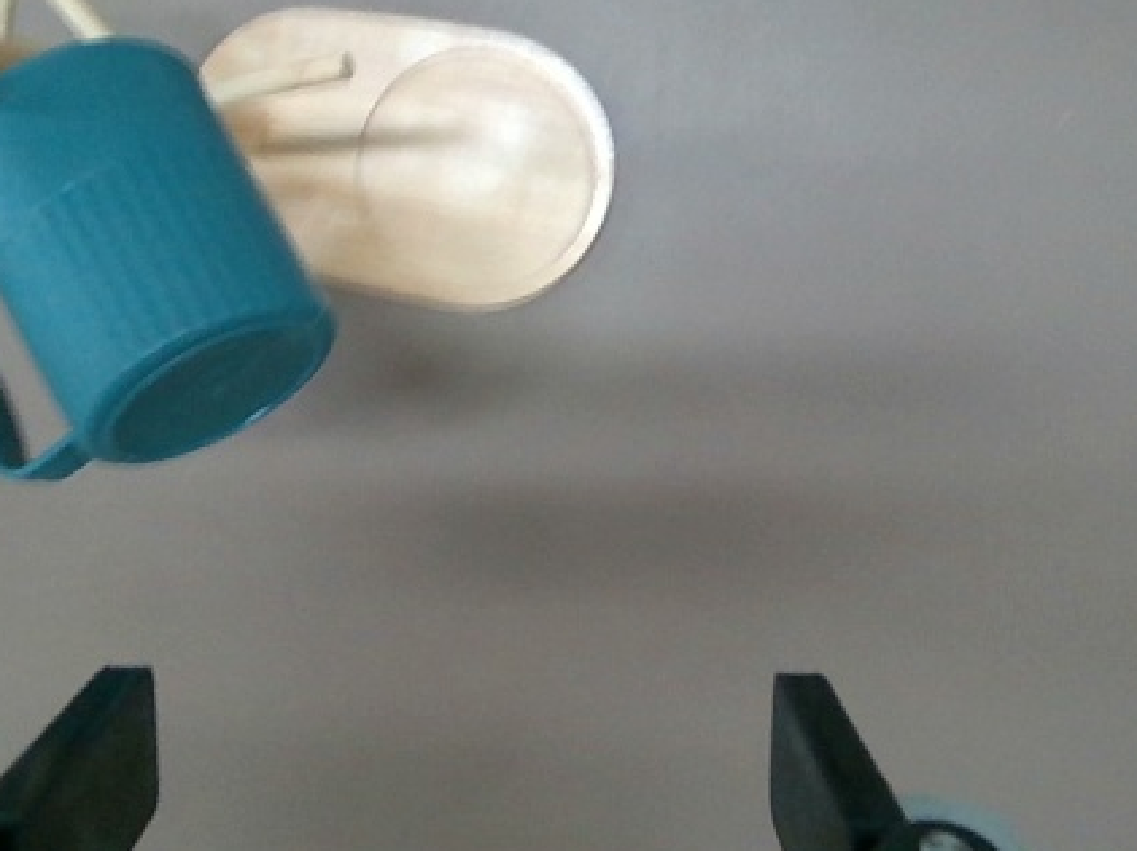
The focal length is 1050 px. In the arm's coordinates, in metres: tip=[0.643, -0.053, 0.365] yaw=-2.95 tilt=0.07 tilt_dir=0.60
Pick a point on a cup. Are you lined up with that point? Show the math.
Cup: at (163, 300)
Spot straight below the gripper: (560, 335)
Offset right in the picture ≈ -0.090 m
Offset up in the picture ≈ 0.050 m
Picture right, in the arm's axes = (cos(yaw), sin(yaw)) = (cos(-2.95), sin(-2.95)) = (-0.982, -0.190)
Picture up, in the arm's axes = (-sin(yaw), cos(yaw)) = (0.190, -0.982)
Move = offset right × picture right + offset up × picture up = -0.090 × (-0.982, -0.190) + 0.050 × (0.190, -0.982) = (0.098, -0.032) m
Target = tip + move = (0.643, -0.053) + (0.098, -0.032) = (0.741, -0.085) m
Distance to move = √(0.098² + (-0.032)²) = 0.103 m
Lined up (within 0.02 m)? 0.103 ≥ 0.02, so no
